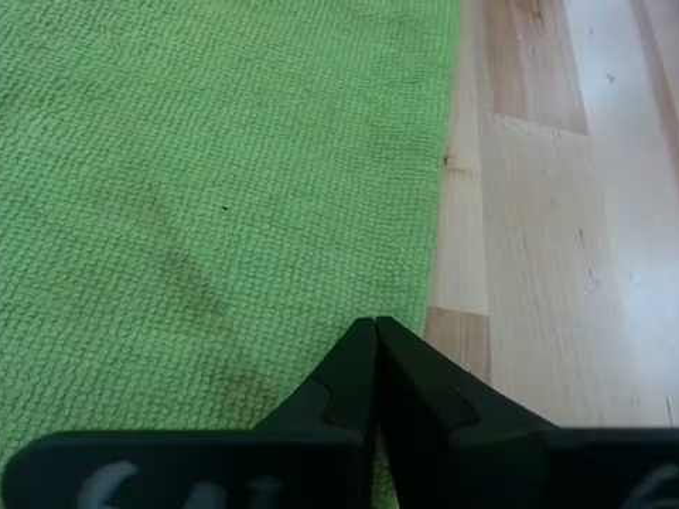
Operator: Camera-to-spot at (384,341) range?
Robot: 90 mm.
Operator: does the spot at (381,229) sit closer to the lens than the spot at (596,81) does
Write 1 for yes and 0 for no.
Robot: 1
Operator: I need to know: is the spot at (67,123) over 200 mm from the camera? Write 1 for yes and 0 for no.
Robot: 0
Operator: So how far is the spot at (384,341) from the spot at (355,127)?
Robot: 66 mm.
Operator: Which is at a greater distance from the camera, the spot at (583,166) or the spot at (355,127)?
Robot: The spot at (583,166).
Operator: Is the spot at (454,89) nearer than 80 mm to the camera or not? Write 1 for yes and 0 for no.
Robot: 0
